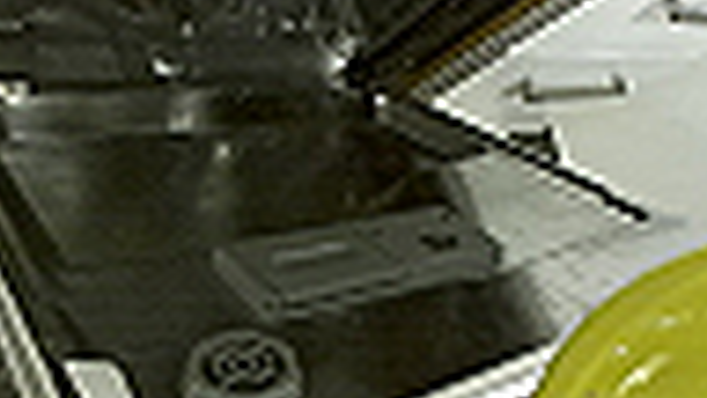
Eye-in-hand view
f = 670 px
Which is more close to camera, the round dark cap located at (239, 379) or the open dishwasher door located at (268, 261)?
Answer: the round dark cap
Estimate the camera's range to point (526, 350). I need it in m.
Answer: 0.374 m
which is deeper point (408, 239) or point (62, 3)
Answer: point (62, 3)
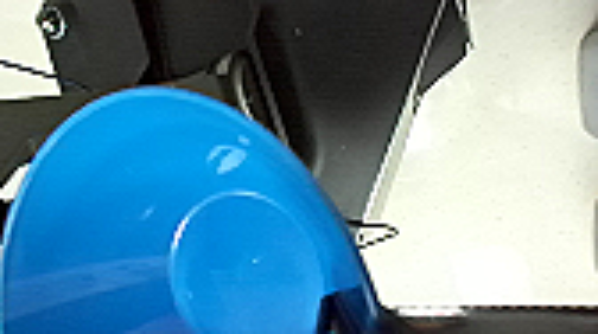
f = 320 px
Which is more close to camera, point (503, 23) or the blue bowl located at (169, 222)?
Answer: the blue bowl located at (169, 222)
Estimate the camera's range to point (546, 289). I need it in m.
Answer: 0.692 m
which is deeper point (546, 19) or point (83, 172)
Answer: point (546, 19)
